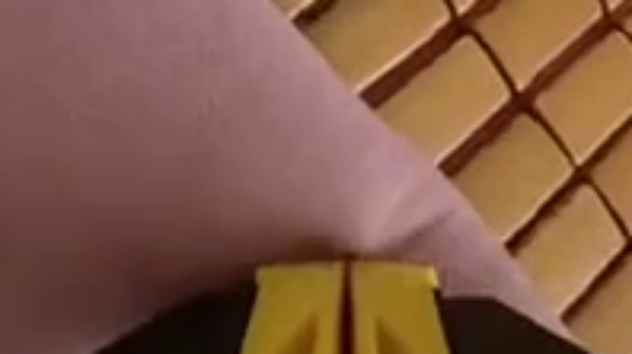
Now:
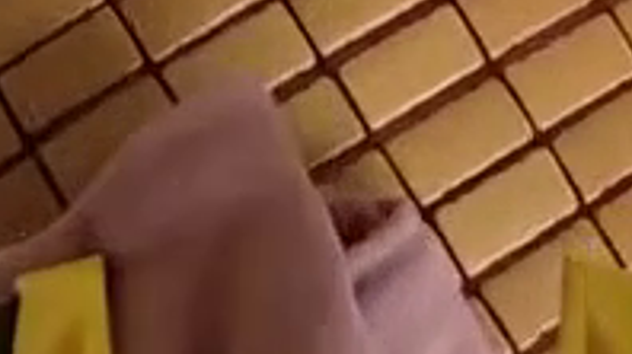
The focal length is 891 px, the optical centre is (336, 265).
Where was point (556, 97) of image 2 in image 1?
[589, 124]
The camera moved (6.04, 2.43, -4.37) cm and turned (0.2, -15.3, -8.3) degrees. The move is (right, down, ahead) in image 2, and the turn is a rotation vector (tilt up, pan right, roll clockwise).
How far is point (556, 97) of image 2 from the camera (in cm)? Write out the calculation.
In image 1: (589, 124)
Lens distortion: too large to triangulate
Depth: about 23.0 cm
